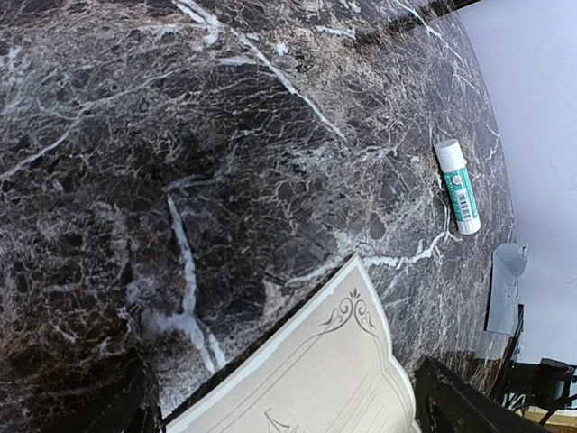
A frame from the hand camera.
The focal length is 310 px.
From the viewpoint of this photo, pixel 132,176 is 9.9 centimetres away.
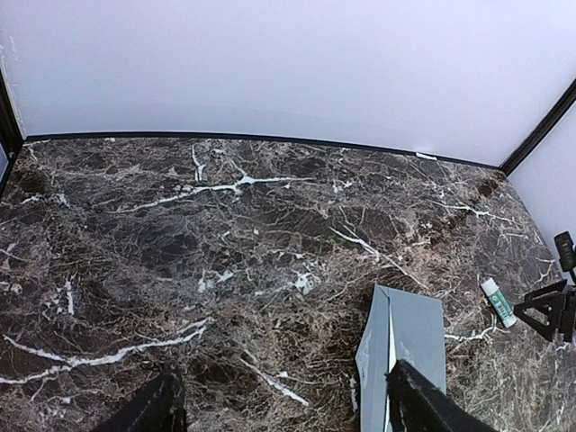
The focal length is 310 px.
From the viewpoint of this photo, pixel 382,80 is 46.7 centimetres away.
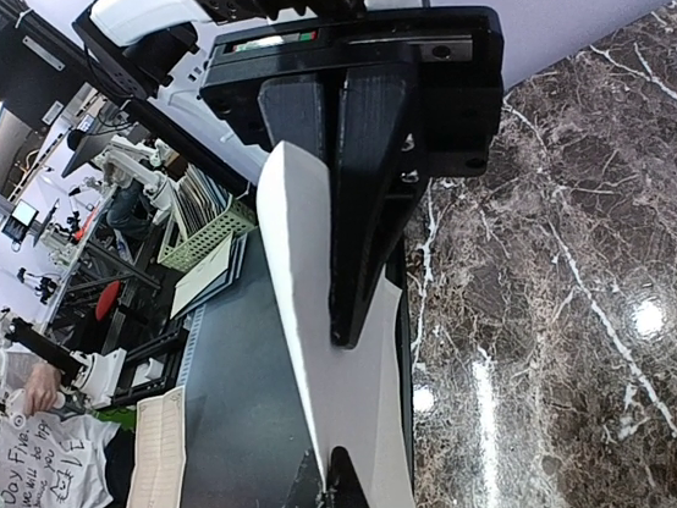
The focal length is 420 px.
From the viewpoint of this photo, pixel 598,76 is 44.0 centimetres away.
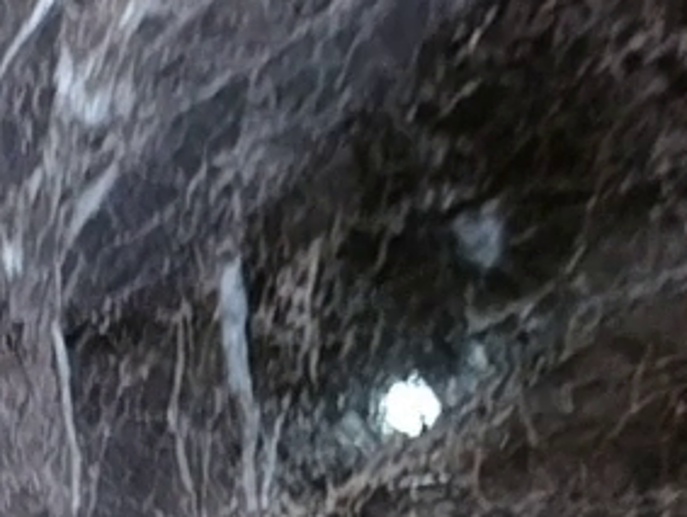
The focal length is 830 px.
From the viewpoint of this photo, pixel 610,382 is 9.9 centimetres away.
